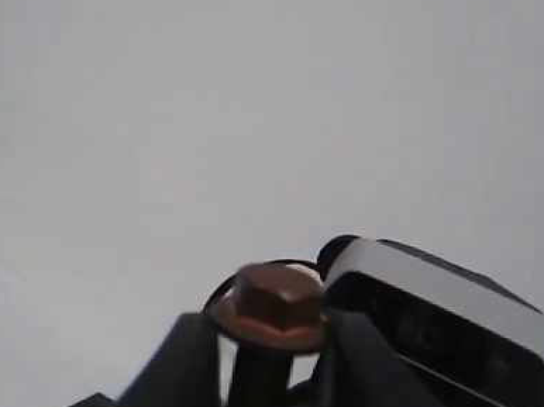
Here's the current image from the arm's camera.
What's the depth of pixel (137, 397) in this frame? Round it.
Estimated at 3 inches.
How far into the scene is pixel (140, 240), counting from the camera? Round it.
I'd say 28 inches.
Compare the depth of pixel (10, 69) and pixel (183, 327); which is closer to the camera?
I'd say pixel (183, 327).
